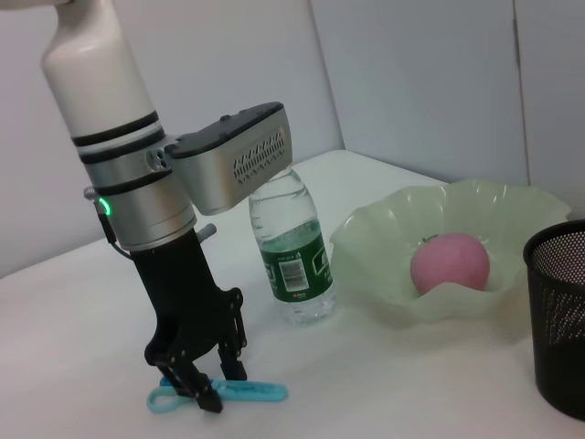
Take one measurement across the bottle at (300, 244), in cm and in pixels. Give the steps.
Actual size ≈ 5.6 cm
Opposite edges: (262, 257), (321, 238)
Apparent size = sqrt((321 - 262)^2 + (257 - 238)^2) = 62 px
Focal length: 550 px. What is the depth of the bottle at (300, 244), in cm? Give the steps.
Depth = focal length * actual size / apparent size = 550 * 5.6 / 62 = 49.7 cm
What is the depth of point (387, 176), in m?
0.820
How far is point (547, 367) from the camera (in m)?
0.361
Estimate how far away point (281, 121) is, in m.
0.393
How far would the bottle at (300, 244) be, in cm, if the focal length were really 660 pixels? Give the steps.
Depth = focal length * actual size / apparent size = 660 * 5.6 / 62 = 59.6 cm
